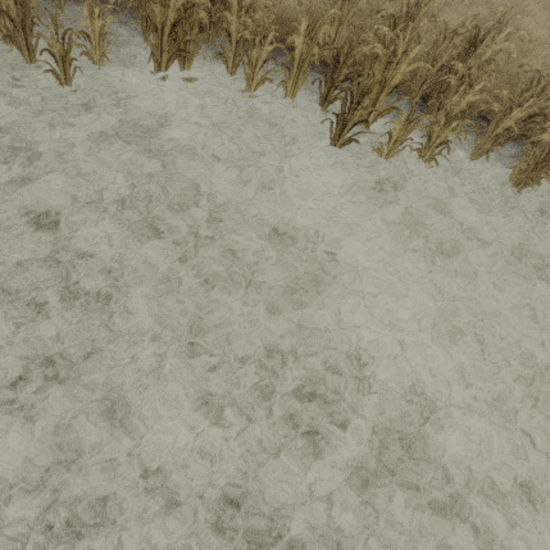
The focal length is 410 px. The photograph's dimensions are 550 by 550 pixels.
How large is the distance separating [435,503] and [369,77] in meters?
5.89

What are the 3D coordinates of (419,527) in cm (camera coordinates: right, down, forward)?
(129, 226, 414)

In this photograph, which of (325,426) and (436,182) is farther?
(436,182)

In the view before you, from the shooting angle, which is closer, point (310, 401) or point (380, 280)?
point (310, 401)

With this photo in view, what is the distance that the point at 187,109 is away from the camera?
626 centimetres

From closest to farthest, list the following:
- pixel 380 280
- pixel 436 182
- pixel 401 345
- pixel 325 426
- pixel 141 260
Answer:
pixel 325 426 < pixel 141 260 < pixel 401 345 < pixel 380 280 < pixel 436 182

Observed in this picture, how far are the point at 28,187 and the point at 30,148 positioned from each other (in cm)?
72

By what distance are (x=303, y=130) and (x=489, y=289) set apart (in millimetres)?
3616

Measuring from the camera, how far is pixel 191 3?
564cm

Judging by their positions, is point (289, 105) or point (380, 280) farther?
point (289, 105)

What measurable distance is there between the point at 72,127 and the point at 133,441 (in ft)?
14.1

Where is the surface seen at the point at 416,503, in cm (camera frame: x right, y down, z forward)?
(130, 210, 424)

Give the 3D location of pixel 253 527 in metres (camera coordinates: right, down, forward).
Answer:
(-0.21, 2.12, 3.75)

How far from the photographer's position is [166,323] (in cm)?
442

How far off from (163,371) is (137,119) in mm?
3849

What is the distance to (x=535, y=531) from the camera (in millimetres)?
4429

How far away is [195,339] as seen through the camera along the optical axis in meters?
4.44

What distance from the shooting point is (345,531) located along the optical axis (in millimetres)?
3952

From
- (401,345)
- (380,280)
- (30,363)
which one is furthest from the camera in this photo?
(380,280)

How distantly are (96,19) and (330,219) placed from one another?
446cm

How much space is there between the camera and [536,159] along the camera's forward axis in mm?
6340

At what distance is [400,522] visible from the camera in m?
4.12

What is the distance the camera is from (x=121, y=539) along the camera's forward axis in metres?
3.42
